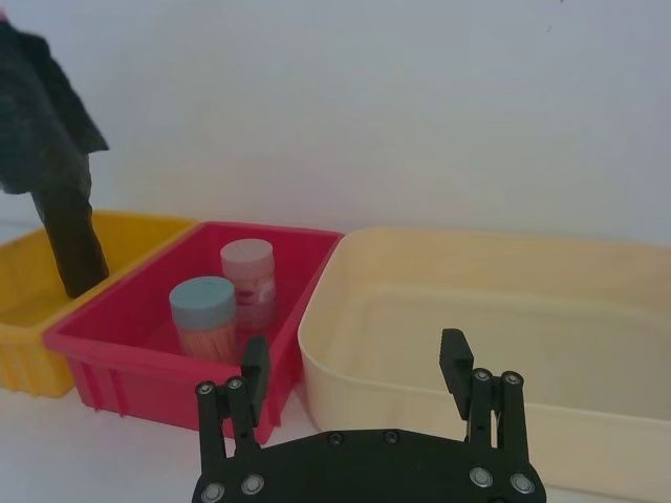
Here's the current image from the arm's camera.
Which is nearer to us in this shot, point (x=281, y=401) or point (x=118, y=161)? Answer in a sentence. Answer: Out of point (x=281, y=401) and point (x=118, y=161), closest to the camera is point (x=281, y=401).
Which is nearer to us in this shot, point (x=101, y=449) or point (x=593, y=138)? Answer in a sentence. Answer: Out of point (x=101, y=449) and point (x=593, y=138), closest to the camera is point (x=101, y=449).
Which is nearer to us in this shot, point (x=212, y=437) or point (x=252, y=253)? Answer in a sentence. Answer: Out of point (x=212, y=437) and point (x=252, y=253), closest to the camera is point (x=212, y=437).
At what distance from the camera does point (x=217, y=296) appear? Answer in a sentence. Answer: Point (x=217, y=296) sits 13.1 inches from the camera.
